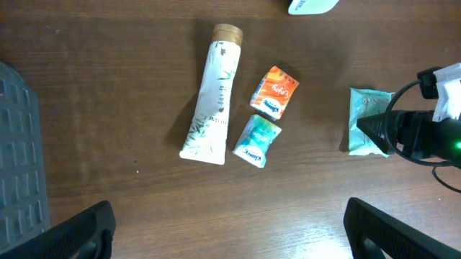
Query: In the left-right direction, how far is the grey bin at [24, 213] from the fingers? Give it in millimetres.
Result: 234 left
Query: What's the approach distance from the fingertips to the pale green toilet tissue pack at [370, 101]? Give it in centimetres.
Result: 34.8
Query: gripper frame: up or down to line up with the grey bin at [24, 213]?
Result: down
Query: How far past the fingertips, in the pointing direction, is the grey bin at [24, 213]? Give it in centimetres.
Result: 12.3
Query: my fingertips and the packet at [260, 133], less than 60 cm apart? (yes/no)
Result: Yes
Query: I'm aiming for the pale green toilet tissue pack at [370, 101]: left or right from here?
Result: right
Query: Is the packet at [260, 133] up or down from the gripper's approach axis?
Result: down
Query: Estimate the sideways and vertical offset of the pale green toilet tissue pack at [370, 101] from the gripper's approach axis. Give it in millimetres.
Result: 263 right, 72 down
